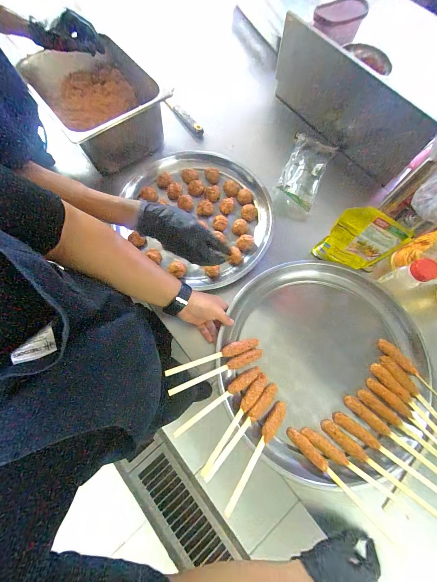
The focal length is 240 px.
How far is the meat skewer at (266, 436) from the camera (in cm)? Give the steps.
Edges: (283, 403), (224, 514)
Physical span ~ 22.8 cm
Apparent span = sqrt((283 - 224)**2 + (514 - 403)**2) = 126 px
Depth = focal length * physical span / apparent span = 240 * 22.8 / 126 = 43.4 cm
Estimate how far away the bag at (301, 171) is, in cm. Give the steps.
Edges: (317, 140), (285, 216)
Physical span ~ 22.5 cm
Apparent span = sqrt((317 - 285)**2 + (216 - 140)**2) = 82 px
Depth = focal length * physical span / apparent span = 240 * 22.5 / 82 = 65.9 cm
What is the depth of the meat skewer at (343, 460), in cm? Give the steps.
Edges: (304, 428), (407, 510)
Physical span ~ 24.3 cm
Apparent span = sqrt((407 - 304)**2 + (510 - 428)**2) = 132 px
Depth = focal length * physical span / apparent span = 240 * 24.3 / 132 = 44.2 cm
